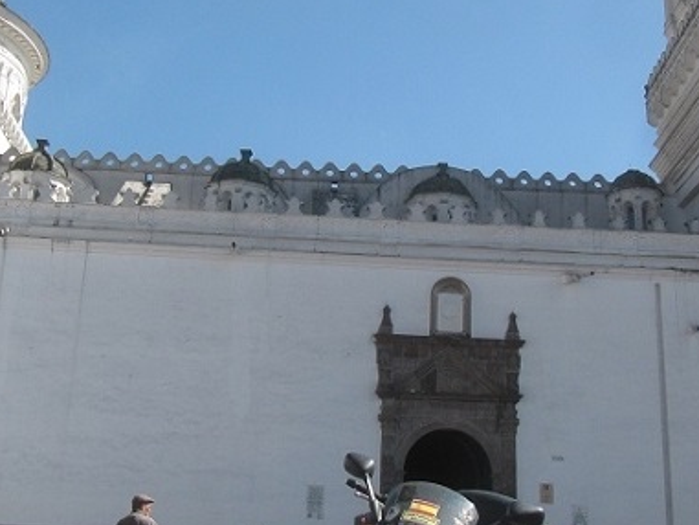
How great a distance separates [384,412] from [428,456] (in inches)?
72.9

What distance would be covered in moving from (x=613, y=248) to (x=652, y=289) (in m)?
0.89

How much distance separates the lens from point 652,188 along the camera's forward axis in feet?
74.5

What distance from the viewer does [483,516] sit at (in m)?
5.18

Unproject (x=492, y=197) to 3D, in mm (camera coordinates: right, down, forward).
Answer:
(2796, -1275, 23699)

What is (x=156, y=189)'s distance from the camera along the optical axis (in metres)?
23.5

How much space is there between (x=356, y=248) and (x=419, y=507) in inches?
602

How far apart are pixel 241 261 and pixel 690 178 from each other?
8.73 meters

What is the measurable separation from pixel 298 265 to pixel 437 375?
281cm

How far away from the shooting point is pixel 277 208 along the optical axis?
73.1 feet

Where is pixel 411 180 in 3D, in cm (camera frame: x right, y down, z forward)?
(123, -161, 2382)

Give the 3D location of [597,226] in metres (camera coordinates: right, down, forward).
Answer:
(4.77, -0.69, 23.39)

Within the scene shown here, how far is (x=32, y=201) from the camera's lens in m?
19.6

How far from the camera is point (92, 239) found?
19291 millimetres

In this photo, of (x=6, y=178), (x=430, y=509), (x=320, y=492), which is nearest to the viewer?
(x=430, y=509)

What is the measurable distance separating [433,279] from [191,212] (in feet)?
13.4

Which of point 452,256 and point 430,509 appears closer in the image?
point 430,509

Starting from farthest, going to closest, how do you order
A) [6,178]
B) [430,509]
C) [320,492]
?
[6,178], [320,492], [430,509]

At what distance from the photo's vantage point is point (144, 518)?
31.7 feet

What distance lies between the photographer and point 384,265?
19615 millimetres

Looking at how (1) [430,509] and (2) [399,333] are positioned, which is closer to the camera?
(1) [430,509]

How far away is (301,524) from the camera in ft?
60.0
